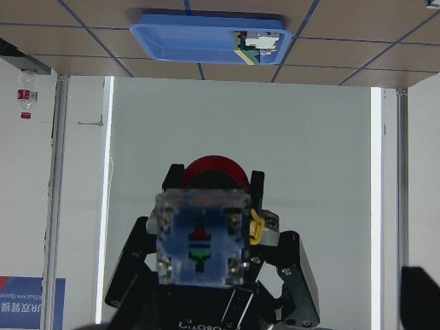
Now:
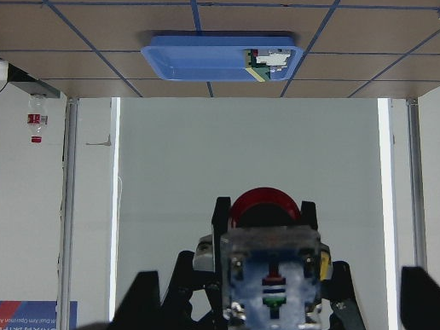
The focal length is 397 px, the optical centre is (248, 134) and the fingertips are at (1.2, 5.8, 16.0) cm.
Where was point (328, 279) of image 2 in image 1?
[275, 245]
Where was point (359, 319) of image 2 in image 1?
[304, 285]
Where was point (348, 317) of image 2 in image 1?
[293, 283]
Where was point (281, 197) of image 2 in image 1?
[231, 165]
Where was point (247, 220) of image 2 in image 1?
[194, 185]
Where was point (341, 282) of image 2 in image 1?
[287, 249]
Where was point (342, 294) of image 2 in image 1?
[287, 260]
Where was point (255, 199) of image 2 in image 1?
[204, 165]
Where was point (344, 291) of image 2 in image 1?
[289, 257]
